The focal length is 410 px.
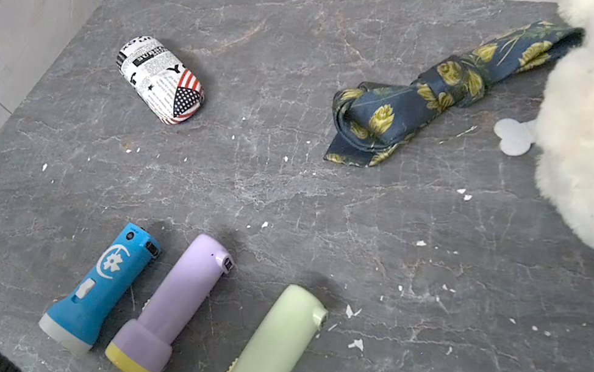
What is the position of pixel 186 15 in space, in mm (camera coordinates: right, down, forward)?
(-154, -215, 592)

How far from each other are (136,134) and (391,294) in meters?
0.350

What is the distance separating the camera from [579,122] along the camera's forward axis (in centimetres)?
23.6

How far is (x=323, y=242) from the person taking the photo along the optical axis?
346mm

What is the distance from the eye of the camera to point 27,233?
0.465 meters

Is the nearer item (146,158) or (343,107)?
(343,107)

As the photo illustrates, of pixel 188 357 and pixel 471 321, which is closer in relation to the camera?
pixel 471 321

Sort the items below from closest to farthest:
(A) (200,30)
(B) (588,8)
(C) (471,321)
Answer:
(C) (471,321)
(B) (588,8)
(A) (200,30)

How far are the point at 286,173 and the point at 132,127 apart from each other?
0.227 meters

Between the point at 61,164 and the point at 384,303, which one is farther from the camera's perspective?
the point at 61,164

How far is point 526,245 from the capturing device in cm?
29.7

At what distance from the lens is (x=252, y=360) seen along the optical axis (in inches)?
10.78

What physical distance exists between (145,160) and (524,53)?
38.0 cm

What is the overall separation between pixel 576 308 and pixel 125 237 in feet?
1.187

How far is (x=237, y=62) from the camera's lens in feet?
1.659

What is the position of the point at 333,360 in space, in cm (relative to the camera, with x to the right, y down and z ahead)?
(2.6, 12.1, 29.1)

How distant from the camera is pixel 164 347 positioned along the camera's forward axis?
312 millimetres

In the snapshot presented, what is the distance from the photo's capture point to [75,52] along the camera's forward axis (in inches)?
25.23

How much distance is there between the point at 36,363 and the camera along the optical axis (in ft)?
1.210

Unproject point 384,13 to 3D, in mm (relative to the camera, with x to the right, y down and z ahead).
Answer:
(92, -170, 468)

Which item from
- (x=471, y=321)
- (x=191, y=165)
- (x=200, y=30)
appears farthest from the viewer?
(x=200, y=30)

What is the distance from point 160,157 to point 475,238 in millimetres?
332

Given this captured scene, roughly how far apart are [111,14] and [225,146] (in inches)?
14.74
